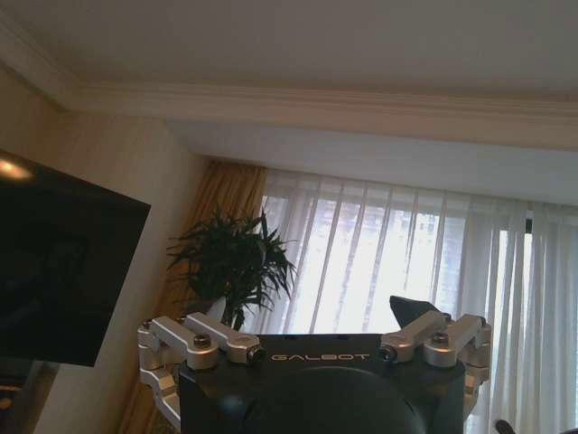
Not the pixel distance, the real one: how far is the spot at pixel (377, 108) from the spot at pixel (265, 321)?
A: 90 centimeters B: 167 centimeters
-> B: 167 centimeters
Estimate the distance that separates the spot at pixel (143, 266) and the spot at pixel (180, 54).
A: 75 centimeters B: 140 centimeters C: 261 centimeters D: 486 centimeters
-> B: 140 centimeters
Depth estimate for the spot at pixel (143, 266), please.
A: 349 centimeters B: 175 centimeters C: 247 centimeters D: 493 centimeters
-> C: 247 centimeters
I want the depth gap: how far behind the spot at pixel (377, 108) is the spot at pixel (265, 321)?
A: 37 centimeters B: 70 centimeters
-> B: 70 centimeters
